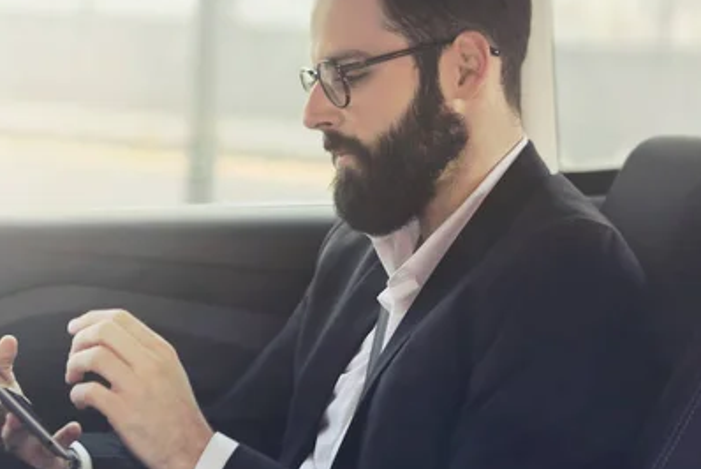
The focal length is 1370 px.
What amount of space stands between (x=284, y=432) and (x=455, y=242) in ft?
1.26

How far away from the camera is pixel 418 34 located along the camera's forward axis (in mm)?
1547

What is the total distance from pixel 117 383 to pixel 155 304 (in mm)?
888

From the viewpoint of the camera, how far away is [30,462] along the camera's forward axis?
4.64 ft

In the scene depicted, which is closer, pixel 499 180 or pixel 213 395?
pixel 499 180

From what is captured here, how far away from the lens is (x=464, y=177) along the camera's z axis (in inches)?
62.3

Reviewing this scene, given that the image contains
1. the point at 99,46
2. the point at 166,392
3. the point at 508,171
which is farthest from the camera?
the point at 99,46

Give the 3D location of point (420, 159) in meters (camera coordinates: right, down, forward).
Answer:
(0.08, -0.08, 1.56)

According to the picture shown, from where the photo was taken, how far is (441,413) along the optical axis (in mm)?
1412

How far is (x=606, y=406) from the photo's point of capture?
4.55ft

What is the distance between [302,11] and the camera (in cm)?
198

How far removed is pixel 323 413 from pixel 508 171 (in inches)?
14.5

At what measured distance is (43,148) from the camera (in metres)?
1.97

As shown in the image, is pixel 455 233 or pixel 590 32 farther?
pixel 590 32

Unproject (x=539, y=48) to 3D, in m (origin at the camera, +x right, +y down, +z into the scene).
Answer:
(0.30, -0.29, 2.16)

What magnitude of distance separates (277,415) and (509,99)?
1.70 ft

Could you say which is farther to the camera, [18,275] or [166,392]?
[18,275]

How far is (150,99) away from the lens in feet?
6.86

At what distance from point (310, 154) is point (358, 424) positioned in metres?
0.65

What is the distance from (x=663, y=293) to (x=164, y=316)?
850mm

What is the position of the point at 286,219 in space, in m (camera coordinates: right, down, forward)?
(-0.11, -0.03, 2.30)

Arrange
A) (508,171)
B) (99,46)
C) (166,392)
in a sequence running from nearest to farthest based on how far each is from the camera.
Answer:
(166,392) < (508,171) < (99,46)

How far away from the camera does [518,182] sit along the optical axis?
1541 millimetres
